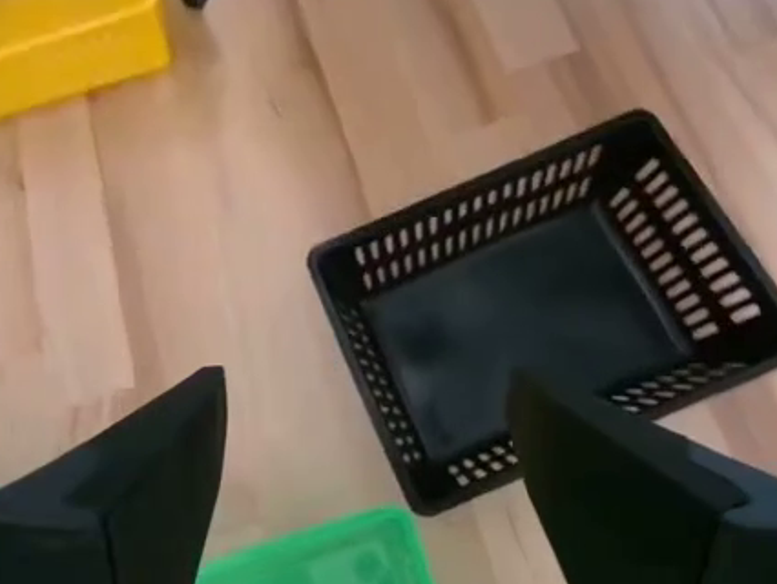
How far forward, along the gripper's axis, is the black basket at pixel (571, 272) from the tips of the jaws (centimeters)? 16.9 centimeters
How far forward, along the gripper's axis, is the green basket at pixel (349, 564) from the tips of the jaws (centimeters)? 10.0 centimeters
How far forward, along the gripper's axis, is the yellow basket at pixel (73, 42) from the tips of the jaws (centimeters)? 23.6 centimeters
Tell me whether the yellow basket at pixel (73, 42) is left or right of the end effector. Left
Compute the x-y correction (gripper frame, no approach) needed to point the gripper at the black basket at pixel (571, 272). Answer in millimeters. Right: 111 millimeters and down: 36 millimeters
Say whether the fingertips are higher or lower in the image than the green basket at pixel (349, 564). Higher
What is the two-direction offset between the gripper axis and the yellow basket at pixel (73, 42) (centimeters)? Left: 13.8 centimeters and up: 6.8 centimeters
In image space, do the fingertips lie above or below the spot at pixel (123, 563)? Above
